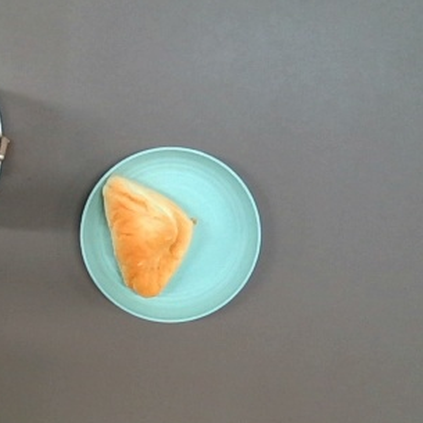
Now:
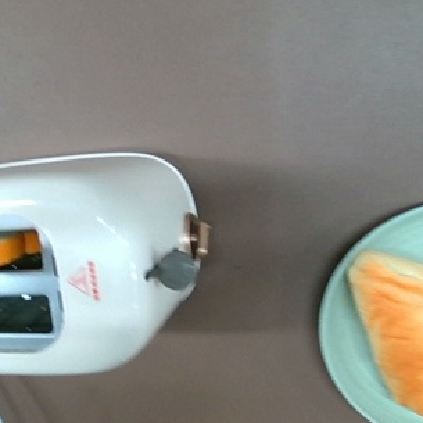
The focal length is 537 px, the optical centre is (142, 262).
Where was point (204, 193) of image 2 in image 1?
[9, 118]
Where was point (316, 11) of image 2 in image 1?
[102, 2]
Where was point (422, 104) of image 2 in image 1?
[162, 82]
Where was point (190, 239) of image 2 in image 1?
out of view
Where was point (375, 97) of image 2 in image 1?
[134, 71]
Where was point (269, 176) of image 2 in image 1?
[58, 113]
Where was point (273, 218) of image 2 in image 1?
[58, 145]
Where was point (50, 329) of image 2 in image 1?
out of view
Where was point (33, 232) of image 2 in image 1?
out of view
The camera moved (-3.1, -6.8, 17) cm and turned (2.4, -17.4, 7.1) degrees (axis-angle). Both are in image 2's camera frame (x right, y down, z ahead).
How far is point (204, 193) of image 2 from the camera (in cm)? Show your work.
Match in image 1: (9, 118)
Lens distortion: small
Without the rotation = (9, 118) rotated by (-2.4, 17.4, -7.1) degrees = (160, 153)
Disparity in x = 160 - 204 = -44 px
Pixels from centre = 160 - 142 = 18 px
Depth = (focal length * move right - pixels from centre * move ahead) / disparity = (537 * (-3.1) - 18 * 17) / (-44) = (-1664.7 - 306) / (-44) = -1970.7 / (-44) = 44.8 cm
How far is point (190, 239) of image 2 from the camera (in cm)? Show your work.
Match in image 1: out of view, so can't triangulate
Depth by eye ≈ 40.9 cm
